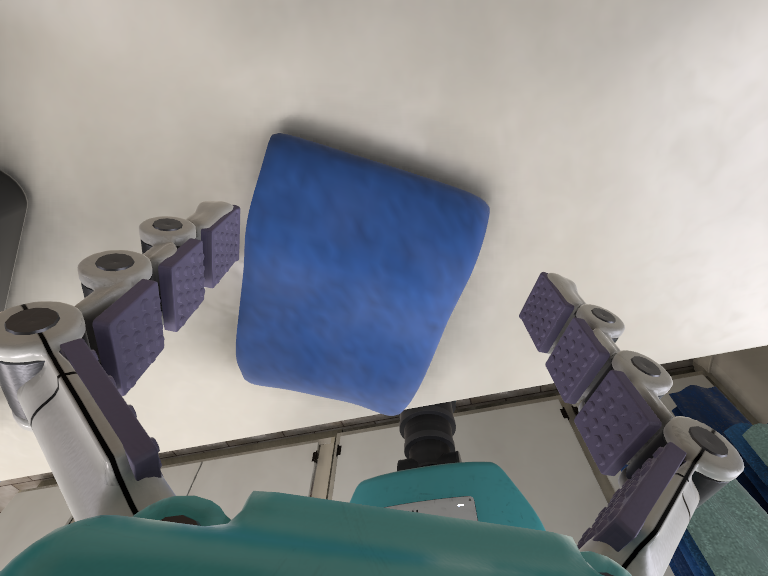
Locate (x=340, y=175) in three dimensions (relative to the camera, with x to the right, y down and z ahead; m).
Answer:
(-0.028, -0.072, 0.242)

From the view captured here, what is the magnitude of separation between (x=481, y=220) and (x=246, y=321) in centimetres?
18.9

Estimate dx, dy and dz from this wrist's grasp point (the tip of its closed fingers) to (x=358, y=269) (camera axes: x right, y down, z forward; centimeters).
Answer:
(-1.9, -0.3, 10.4)

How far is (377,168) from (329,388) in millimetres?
190

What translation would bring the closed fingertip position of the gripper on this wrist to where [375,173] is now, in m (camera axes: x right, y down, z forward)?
(-0.008, -0.065, 0.097)

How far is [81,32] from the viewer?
0.23 meters

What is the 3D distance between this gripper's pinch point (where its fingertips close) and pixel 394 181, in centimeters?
11.6

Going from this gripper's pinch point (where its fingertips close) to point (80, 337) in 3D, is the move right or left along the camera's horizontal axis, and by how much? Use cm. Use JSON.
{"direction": "left", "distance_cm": 6.2}

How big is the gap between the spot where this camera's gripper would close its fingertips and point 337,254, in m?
0.11

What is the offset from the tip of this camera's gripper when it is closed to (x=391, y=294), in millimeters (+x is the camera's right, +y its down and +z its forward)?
(3, 14, 114)

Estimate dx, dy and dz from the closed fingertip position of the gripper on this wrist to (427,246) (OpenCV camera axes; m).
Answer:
(0.026, -0.018, 0.101)

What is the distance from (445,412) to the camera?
3.047 feet

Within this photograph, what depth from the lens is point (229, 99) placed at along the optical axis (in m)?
0.25

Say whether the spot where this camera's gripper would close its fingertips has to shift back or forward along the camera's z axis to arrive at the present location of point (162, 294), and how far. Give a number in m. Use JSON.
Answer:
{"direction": "back", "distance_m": 0.048}

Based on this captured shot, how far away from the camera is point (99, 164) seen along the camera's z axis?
0.28 metres

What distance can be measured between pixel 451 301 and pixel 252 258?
0.465 feet

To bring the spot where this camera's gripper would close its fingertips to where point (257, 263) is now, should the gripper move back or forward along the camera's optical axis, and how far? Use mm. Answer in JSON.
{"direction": "forward", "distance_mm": 108}

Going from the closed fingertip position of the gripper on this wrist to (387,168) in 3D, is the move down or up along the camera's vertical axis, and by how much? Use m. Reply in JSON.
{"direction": "up", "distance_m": 0.070}

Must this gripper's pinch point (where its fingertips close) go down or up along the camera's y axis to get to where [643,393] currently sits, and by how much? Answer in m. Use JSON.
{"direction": "down", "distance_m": 0.037}

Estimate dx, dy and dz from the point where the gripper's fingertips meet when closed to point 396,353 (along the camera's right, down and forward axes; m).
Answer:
(0.008, 0.062, 0.155)
